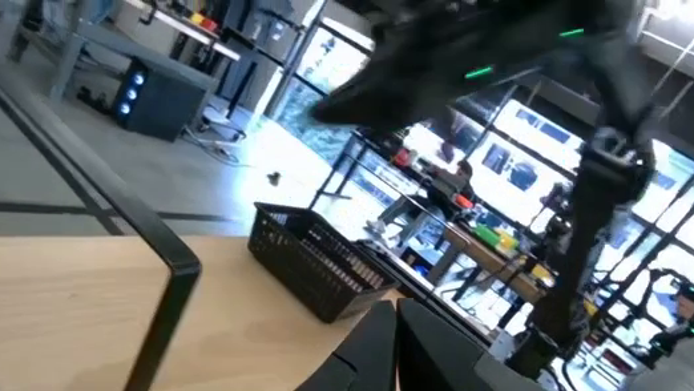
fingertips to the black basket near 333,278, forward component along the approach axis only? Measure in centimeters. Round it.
Around 30 centimeters forward.

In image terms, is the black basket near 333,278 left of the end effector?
Yes.

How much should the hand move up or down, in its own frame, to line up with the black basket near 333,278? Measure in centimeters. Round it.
You'd move 12 centimeters down.

